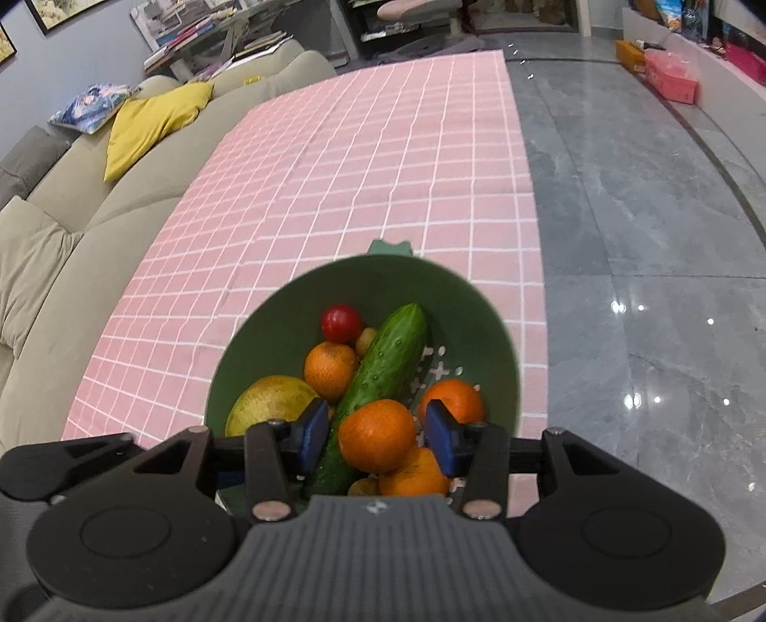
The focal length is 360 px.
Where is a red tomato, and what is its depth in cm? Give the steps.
Location: (341, 322)
Opposite edges: (321, 324), (362, 324)
Apparent size = 362 - 321 = 41 px
Actual size ≈ 3.0 cm
Distance = focal length × actual size / apparent size = 360 × 3.0 / 41 = 26.3 cm
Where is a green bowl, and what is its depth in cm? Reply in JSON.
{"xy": [469, 342], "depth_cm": 22.8}
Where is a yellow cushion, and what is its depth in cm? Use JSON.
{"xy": [142, 122], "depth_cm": 97.3}
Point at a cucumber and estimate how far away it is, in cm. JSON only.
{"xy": [389, 363], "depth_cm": 23.5}
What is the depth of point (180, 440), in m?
0.08
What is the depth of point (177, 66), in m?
1.29
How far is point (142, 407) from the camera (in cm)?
35.0
